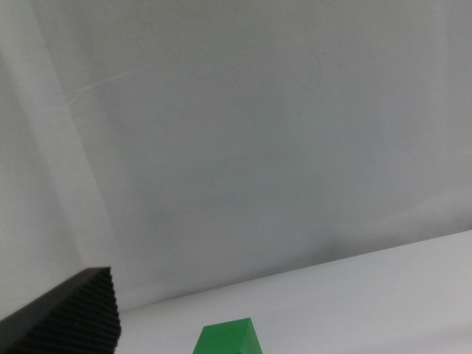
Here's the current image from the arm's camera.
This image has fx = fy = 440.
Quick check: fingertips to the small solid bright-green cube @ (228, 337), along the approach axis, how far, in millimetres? Approx. 237 mm.
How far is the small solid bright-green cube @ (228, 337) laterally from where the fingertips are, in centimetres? About 5.9 cm to the left, I think.
